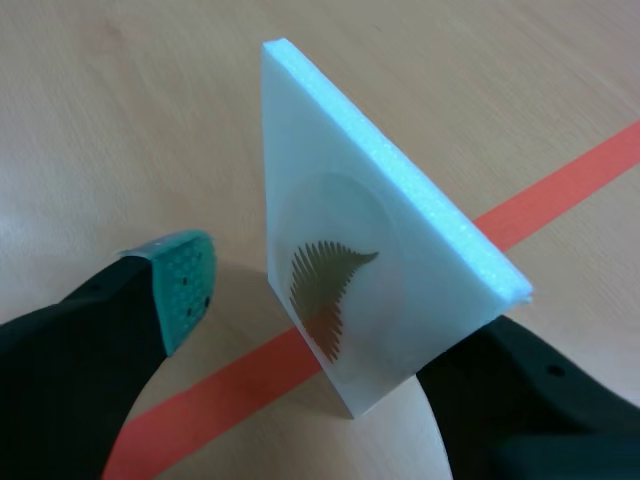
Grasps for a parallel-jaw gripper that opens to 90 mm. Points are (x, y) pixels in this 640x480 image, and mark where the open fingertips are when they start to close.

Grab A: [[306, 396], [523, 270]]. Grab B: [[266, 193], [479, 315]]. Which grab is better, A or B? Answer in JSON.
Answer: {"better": "A", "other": "slips"}

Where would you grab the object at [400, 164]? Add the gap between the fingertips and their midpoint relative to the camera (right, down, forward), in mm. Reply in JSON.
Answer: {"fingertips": [[258, 115], [468, 388]], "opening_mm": 82, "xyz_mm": [5, -2, 90]}

